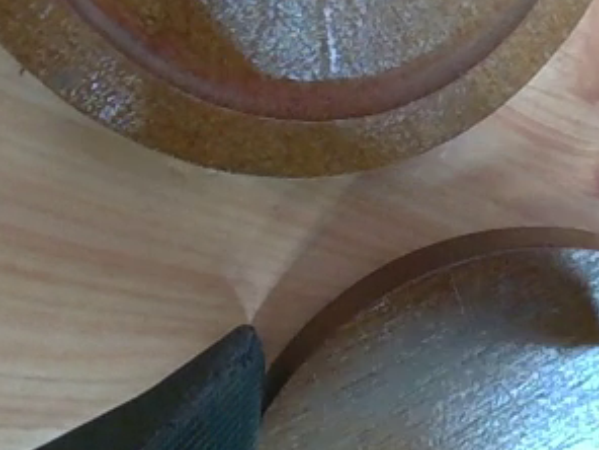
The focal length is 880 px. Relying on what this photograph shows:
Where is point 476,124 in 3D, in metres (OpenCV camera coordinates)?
(0.032, -0.018, 0.156)

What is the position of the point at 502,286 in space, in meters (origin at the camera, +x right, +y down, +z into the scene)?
(0.035, 0.011, 0.147)

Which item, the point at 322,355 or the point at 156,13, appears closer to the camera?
the point at 156,13

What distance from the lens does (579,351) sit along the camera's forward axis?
15.2 cm

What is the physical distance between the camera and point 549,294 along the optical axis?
149 mm

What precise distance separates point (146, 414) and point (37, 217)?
0.04 m

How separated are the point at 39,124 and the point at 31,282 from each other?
0.079 ft

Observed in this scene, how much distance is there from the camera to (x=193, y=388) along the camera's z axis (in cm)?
10.9

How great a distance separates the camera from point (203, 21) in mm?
123

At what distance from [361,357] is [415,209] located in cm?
2.9

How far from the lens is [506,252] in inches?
5.77

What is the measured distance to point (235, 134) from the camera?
0.13 meters

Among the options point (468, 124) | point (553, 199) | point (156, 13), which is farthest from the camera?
point (553, 199)

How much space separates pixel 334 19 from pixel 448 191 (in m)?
0.04

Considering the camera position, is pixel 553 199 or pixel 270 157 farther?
pixel 553 199

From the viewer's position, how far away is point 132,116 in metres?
0.12

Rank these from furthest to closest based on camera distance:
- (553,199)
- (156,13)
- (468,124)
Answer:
(553,199) > (468,124) > (156,13)

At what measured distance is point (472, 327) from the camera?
148 millimetres

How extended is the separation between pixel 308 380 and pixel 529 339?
0.129 ft

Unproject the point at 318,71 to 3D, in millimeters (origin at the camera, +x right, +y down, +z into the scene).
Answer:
(3, -23, 131)

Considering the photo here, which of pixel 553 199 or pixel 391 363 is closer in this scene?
pixel 391 363

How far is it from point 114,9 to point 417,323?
0.224 feet

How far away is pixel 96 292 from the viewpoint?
5.57 inches
